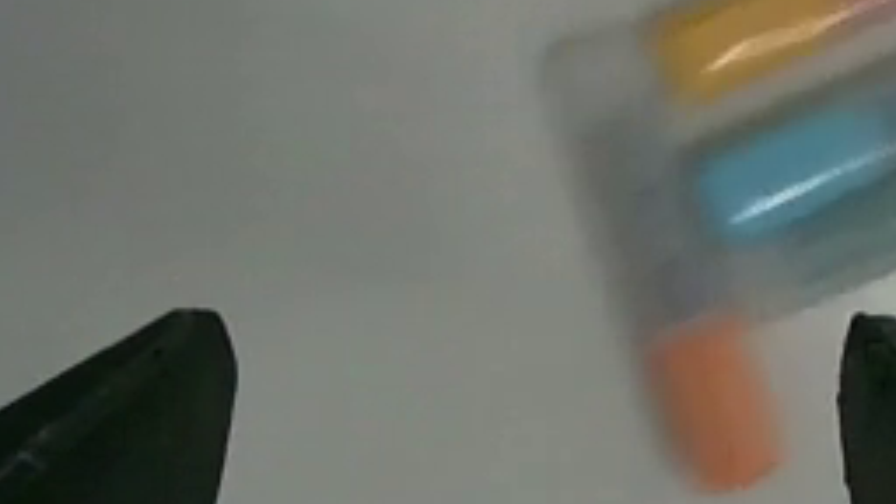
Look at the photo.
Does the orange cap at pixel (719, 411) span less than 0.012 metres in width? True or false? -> False.
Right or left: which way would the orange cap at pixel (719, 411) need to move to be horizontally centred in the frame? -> left
